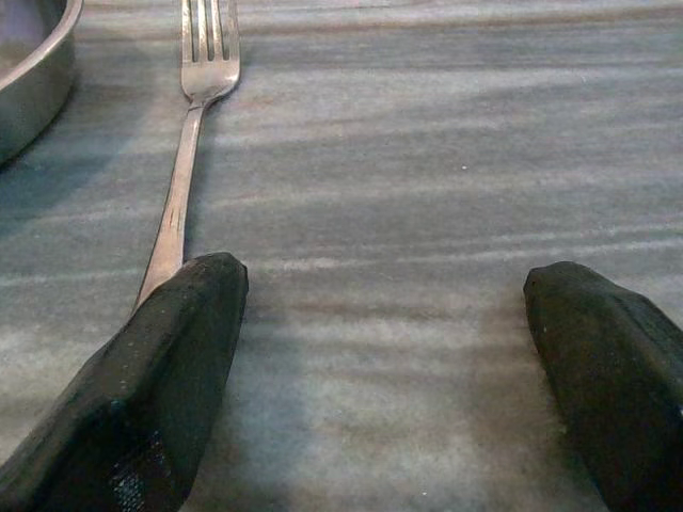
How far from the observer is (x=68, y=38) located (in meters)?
0.145

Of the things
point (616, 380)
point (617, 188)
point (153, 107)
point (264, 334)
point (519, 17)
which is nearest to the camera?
point (616, 380)

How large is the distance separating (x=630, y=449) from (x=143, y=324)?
7.4 cm

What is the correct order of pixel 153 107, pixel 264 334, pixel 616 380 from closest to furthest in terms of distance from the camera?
pixel 616 380 < pixel 264 334 < pixel 153 107

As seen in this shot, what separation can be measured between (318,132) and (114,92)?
0.074 m

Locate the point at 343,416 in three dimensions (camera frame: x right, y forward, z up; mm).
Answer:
(1, 86, -33)

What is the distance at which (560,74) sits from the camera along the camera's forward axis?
15.1 cm

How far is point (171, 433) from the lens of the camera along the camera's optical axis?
0.062 meters

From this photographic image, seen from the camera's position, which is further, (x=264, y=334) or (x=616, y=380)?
(x=264, y=334)

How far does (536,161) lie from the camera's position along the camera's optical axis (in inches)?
5.00

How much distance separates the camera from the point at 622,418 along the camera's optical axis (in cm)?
6.5

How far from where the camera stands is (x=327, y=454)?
82 millimetres

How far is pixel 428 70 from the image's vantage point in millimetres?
153

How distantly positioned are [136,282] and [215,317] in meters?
0.038

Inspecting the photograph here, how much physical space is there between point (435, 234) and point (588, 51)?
0.107 m

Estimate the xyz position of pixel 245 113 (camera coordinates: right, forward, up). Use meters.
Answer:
(-0.030, 0.142, 0.045)

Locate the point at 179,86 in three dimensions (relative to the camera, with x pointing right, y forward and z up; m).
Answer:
(-0.055, 0.151, 0.057)

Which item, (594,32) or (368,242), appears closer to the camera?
(368,242)

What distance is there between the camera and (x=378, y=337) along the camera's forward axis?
96mm

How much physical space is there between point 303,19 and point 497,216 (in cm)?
11.8

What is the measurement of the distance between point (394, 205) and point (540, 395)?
58mm

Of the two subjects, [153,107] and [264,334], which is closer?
[264,334]

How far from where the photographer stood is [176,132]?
136mm
